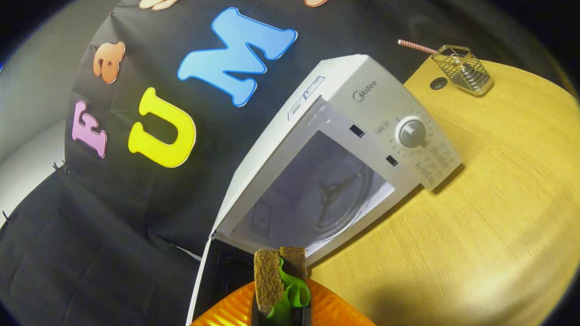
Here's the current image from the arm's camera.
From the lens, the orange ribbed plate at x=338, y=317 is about 75 mm away.
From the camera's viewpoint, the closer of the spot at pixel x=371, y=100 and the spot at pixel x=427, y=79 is the spot at pixel x=371, y=100.
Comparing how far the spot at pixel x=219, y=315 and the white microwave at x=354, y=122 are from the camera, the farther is the white microwave at x=354, y=122.
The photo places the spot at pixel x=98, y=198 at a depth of 763 mm.
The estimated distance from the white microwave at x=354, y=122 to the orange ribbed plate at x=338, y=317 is 208 mm.
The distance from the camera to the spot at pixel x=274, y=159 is 263 mm.
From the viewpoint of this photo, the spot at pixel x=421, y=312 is 173 mm away.
